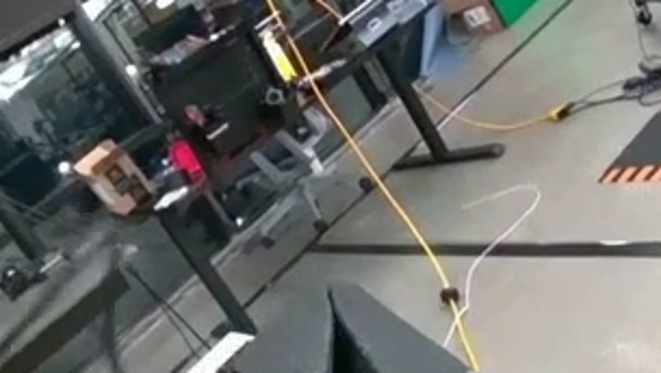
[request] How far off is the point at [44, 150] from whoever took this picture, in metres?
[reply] 3.630 metres.
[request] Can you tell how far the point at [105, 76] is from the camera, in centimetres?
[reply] 376.9 centimetres.
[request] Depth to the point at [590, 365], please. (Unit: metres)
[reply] 2.047 metres.
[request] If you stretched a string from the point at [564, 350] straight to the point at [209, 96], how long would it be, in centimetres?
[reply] 154.5 centimetres.
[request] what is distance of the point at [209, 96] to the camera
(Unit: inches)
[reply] 107.0 inches.
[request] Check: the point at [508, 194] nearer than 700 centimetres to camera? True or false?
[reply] True.
